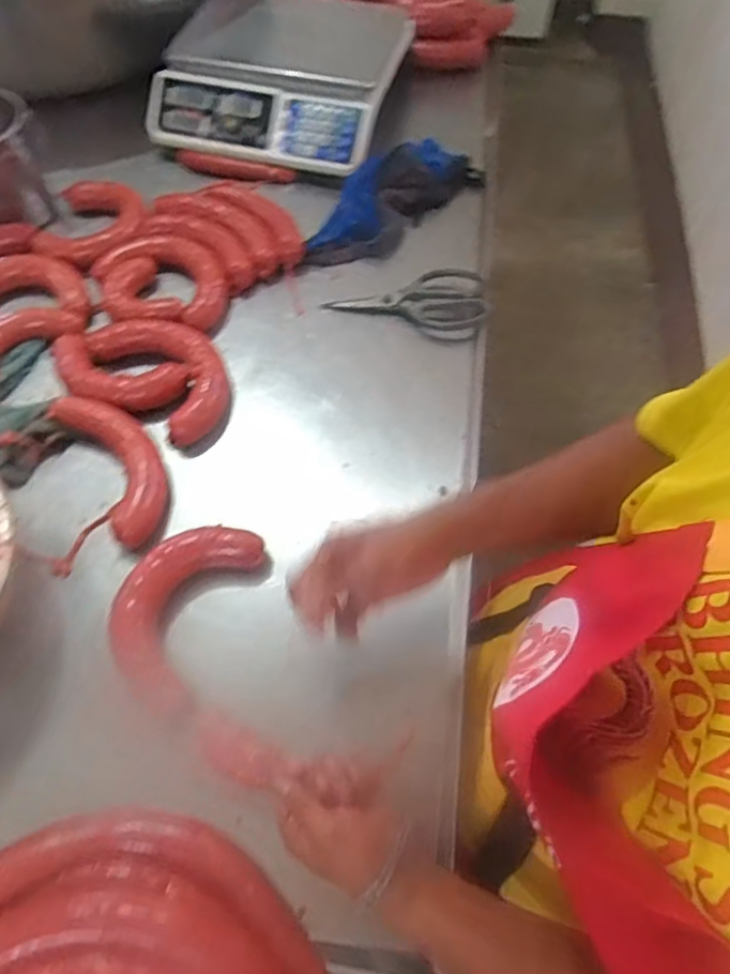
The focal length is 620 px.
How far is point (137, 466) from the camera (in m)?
0.661
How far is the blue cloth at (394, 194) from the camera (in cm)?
86.6
